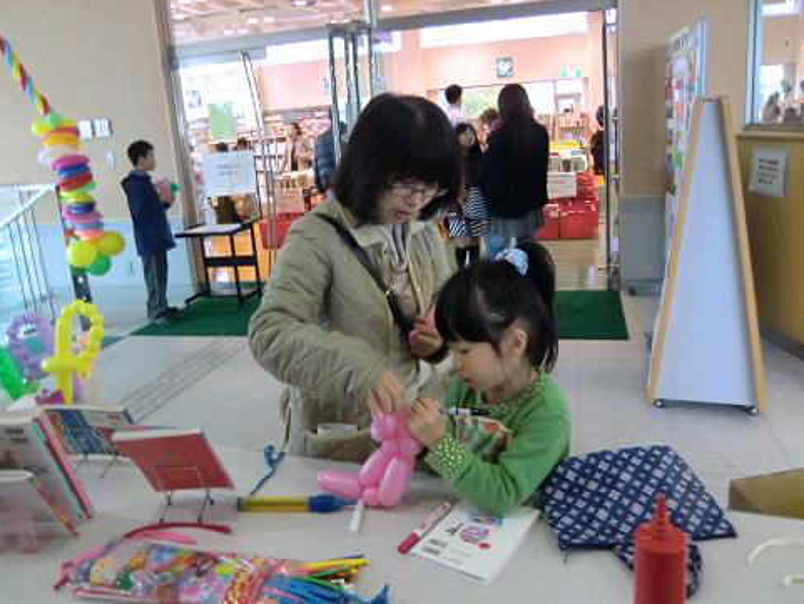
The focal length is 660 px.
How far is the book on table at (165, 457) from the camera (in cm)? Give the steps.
Edge pixels: (112, 434), (233, 487)
Real span ≈ 24.5 cm
Apparent span = sqrt((233 - 112)^2 + (487 - 434)^2) = 132 px
Distance = focal length * real span / apparent span = 660 * 24.5 / 132 = 122.5 cm
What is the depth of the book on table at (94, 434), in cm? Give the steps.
Edge pixels: (49, 422), (134, 422)
Real span ≈ 18.1 cm
Apparent span = 134 - 49 = 85 px
Distance = focal length * real span / apparent span = 660 * 18.1 / 85 = 140.5 cm
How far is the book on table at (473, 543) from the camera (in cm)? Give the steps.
Edge pixels: (408, 554), (538, 511)
Real span ≈ 23.1 cm
Apparent span = sqrt((538 - 408)^2 + (554 - 511)^2) = 137 px
Distance = focal length * real span / apparent span = 660 * 23.1 / 137 = 111.3 cm
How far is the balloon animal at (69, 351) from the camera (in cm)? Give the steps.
Edge pixels: (94, 303), (64, 403)
Real span ≈ 25.7 cm
Apparent span = sqrt((94 - 64)^2 + (403 - 303)^2) = 104 px
Distance = focal length * real span / apparent span = 660 * 25.7 / 104 = 163.1 cm
